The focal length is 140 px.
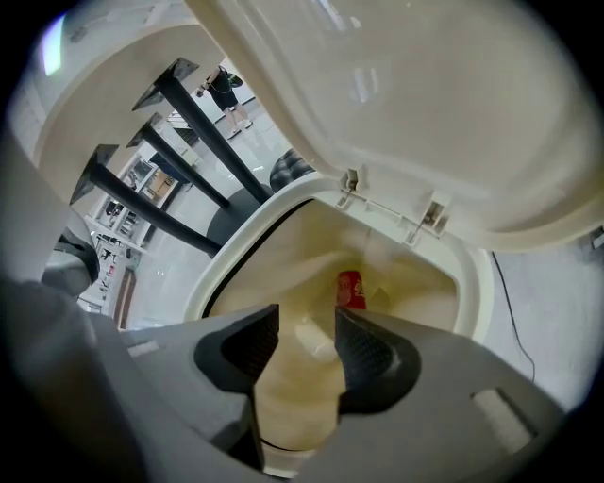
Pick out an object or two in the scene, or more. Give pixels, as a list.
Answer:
- red can [352, 289]

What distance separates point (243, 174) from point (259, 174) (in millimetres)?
323

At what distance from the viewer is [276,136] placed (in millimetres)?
1075

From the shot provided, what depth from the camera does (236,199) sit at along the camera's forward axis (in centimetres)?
82.0

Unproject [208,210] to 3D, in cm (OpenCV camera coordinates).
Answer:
(-73.8, -20.0, 92.3)

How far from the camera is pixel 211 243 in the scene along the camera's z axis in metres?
0.661

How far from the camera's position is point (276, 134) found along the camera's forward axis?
1.096m

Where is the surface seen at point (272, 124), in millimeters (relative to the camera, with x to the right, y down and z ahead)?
(-380, -1212, 1273)

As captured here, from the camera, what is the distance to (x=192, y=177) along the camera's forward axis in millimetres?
651

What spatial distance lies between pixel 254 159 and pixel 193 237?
2.482 feet

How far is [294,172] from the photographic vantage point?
36.7cm

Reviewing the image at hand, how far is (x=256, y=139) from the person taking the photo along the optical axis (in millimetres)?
1224

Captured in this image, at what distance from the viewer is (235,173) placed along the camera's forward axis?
1.815 feet

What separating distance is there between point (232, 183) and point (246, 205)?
0.367m
